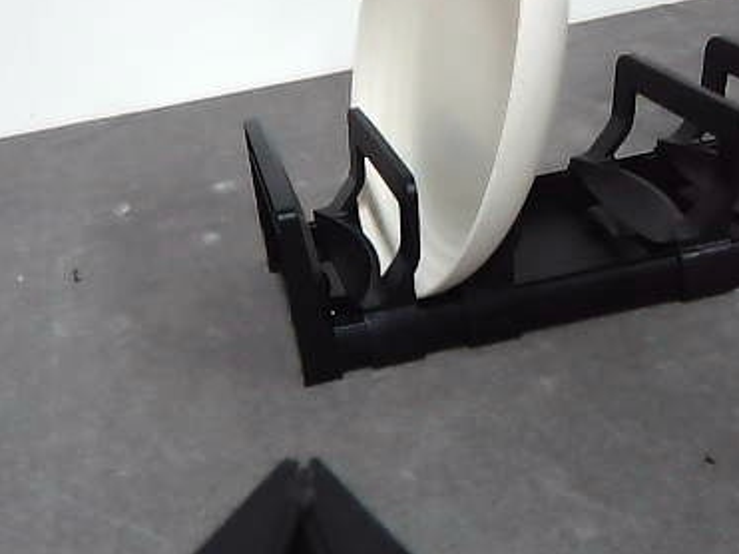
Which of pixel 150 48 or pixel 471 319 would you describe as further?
pixel 150 48

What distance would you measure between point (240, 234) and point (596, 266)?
203 millimetres

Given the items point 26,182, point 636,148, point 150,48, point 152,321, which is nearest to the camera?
point 152,321

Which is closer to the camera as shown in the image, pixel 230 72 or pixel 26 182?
pixel 26 182

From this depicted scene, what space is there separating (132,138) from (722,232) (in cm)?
42.3

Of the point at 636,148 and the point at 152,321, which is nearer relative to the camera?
the point at 152,321

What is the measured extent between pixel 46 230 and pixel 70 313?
0.11 metres

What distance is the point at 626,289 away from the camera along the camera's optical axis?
1.287 ft

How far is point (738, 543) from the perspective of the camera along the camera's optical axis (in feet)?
0.93

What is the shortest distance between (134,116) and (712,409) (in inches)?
20.02

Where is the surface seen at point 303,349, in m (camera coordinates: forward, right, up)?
(0.367, -0.027, -0.030)

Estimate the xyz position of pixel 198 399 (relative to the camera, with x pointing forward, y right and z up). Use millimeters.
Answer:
(371, -71, -51)

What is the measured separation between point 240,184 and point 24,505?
0.28m

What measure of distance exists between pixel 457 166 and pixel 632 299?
0.307ft

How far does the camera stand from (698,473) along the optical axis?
0.31m

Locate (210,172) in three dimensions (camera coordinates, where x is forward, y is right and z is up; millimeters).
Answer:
(586, -104, 68)

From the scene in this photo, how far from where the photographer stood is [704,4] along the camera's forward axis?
77.6cm

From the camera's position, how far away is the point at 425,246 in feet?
1.24

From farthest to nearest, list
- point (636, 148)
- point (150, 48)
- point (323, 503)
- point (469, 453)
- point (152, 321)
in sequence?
point (150, 48) > point (636, 148) > point (152, 321) > point (469, 453) > point (323, 503)

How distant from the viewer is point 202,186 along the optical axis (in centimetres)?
56.7

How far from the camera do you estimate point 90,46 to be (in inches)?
27.12

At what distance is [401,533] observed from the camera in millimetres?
297

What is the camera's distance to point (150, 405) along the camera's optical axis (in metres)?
0.37
